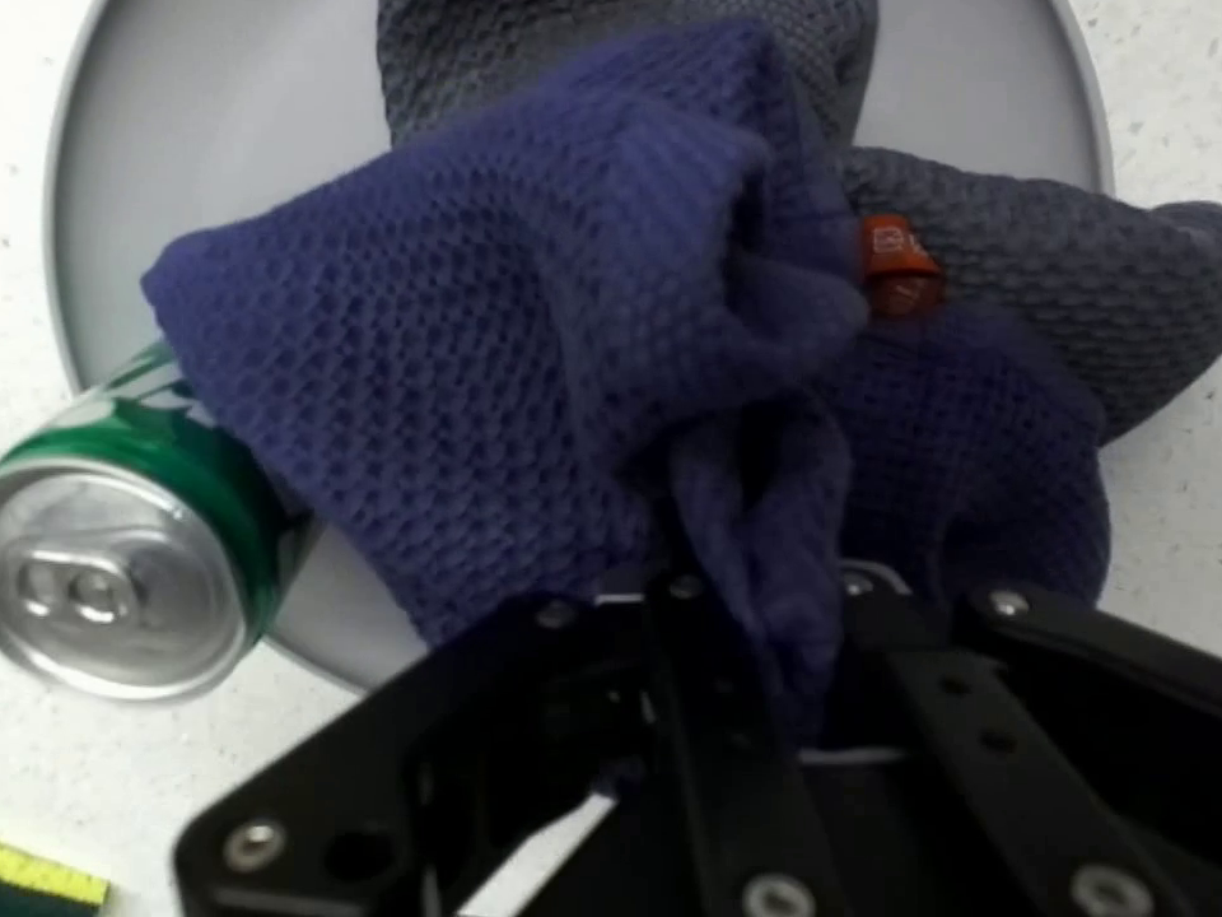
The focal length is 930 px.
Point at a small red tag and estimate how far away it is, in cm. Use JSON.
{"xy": [903, 271], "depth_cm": 20.6}
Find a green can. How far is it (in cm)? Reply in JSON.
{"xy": [134, 536], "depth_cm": 16.0}
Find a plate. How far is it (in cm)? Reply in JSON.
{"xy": [218, 110], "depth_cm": 22.7}
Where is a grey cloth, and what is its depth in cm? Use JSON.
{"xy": [1134, 284], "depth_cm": 20.0}
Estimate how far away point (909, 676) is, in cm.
9.9
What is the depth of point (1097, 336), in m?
0.206
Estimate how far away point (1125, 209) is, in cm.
20.1
